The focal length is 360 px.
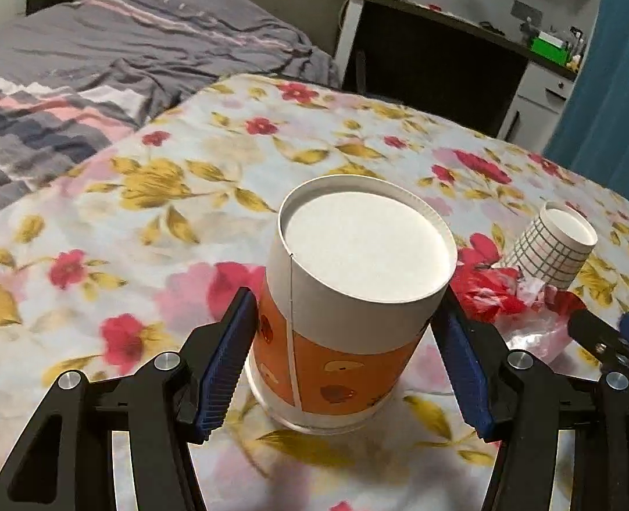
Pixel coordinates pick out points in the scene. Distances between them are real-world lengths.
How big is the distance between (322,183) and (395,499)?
0.480 ft

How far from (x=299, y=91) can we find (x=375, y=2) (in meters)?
0.861

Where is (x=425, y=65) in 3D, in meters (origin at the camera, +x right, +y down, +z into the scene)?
(0.463, -0.795, 1.292)

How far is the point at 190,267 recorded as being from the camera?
215mm

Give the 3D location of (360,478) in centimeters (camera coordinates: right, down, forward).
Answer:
(1.9, 10.7, 14.3)

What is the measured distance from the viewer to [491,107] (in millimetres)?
1201

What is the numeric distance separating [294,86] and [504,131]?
3.501ft

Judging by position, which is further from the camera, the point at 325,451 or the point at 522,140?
the point at 522,140

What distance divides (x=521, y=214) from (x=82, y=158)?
59.7cm

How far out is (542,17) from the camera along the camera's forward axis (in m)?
1.210

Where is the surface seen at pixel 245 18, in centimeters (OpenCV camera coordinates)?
(-30.3, -94.3, 118.3)

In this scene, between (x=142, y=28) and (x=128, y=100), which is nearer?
(x=128, y=100)

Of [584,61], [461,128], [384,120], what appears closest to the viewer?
[384,120]

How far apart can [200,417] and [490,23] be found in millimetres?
1945

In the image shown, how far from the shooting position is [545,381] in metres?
0.065

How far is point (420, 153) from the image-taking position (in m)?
0.402

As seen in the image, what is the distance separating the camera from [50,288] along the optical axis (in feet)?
0.571

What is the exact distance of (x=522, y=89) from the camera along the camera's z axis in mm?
1054

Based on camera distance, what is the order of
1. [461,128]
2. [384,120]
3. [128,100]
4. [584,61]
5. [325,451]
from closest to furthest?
[325,451] < [384,120] < [461,128] < [128,100] < [584,61]

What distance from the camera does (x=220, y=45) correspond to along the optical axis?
39.35 inches

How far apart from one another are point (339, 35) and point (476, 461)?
139.3cm

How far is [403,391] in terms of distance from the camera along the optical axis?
0.594 ft

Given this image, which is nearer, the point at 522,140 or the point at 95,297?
the point at 95,297
